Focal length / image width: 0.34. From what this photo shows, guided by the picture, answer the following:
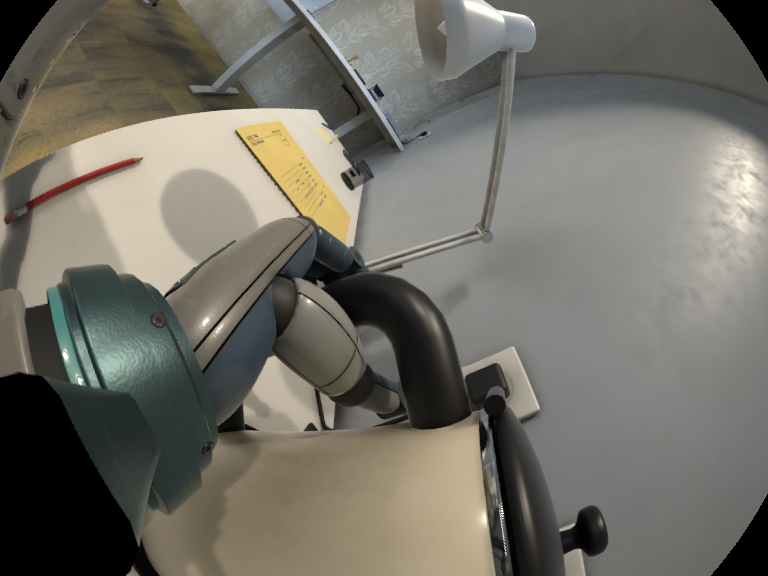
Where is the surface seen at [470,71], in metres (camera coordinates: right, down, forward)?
(0.955, -2.389, 2.092)

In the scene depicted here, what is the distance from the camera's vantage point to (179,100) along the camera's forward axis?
110.8cm

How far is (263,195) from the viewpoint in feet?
1.283

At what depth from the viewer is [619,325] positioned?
0.664 ft

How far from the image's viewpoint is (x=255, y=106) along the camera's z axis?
2178 millimetres

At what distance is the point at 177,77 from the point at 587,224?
2.577m

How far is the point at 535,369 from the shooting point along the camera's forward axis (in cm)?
23.7

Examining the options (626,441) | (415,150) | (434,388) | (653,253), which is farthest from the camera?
(415,150)

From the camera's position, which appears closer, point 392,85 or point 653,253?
point 653,253

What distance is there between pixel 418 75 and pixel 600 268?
2.944m

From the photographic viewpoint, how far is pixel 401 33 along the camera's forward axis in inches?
72.32

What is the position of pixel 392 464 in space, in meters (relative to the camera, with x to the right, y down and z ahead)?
(0.002, 0.051, 0.064)

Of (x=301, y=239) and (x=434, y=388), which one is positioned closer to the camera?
(x=434, y=388)

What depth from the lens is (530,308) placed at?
29.2cm

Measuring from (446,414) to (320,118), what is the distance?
133.2 cm

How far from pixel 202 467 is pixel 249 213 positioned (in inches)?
14.51

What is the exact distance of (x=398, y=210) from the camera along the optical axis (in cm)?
74.5

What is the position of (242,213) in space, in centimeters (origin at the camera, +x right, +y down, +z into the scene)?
(-20.0, -10.5, 32.4)

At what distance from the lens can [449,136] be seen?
3.771 ft

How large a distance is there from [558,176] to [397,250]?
1.320 ft

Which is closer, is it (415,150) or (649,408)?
(649,408)

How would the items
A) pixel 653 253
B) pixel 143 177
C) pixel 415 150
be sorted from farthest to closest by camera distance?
1. pixel 415 150
2. pixel 653 253
3. pixel 143 177

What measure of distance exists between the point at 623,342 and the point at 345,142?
119.44 inches
